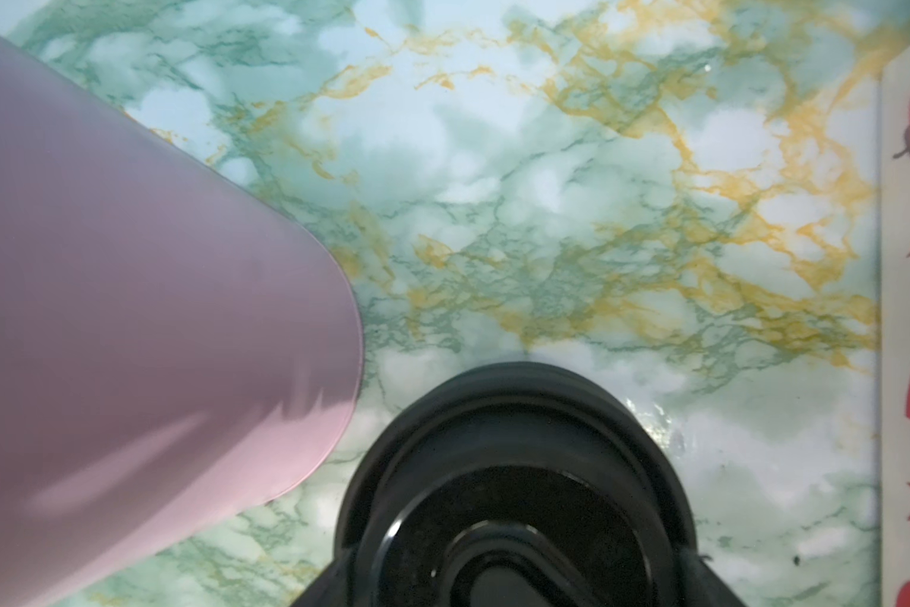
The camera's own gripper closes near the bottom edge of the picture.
Determine whether the pink tumbler at column 137, row 324 is within 20 centimetres of the end-effector fingertips. Return a boolean.
=> true
